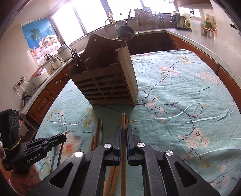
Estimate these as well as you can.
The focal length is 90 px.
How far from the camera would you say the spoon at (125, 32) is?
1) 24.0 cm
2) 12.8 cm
2
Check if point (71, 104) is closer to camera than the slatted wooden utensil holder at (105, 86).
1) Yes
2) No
2
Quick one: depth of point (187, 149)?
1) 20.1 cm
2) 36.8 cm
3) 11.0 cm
3
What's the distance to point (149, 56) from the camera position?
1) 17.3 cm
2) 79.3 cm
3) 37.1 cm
3
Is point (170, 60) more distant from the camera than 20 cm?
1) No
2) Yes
2
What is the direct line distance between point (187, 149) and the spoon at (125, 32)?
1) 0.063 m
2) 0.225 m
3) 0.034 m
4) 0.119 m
2
